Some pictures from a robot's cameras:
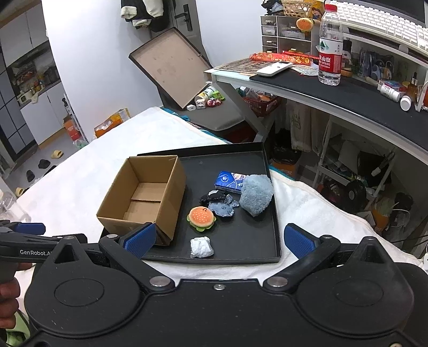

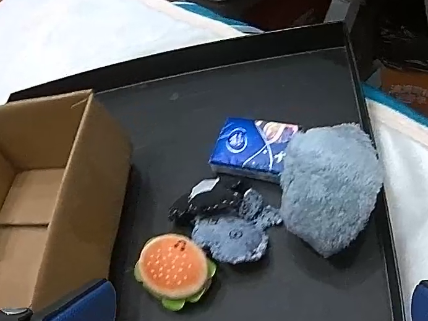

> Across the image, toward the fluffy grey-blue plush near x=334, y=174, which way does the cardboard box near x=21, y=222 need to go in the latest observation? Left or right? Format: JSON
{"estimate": "right"}
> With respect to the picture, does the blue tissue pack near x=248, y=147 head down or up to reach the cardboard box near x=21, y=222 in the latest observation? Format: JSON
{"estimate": "down"}
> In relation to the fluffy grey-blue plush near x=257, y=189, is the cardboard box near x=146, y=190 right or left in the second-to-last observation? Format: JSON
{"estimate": "left"}
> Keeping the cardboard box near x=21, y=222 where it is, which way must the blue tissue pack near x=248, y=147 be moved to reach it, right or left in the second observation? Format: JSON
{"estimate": "left"}
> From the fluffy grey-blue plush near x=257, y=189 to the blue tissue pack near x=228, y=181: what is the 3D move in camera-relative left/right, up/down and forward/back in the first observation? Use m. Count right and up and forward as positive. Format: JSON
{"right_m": -0.056, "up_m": 0.015, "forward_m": 0.094}
